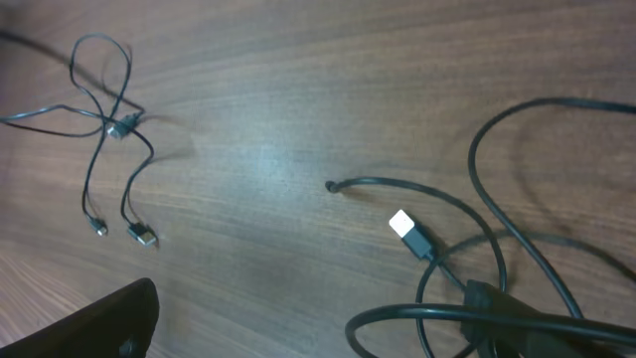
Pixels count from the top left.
- the plug seen at x=140, y=230 separation from fingertips: 298 millimetres
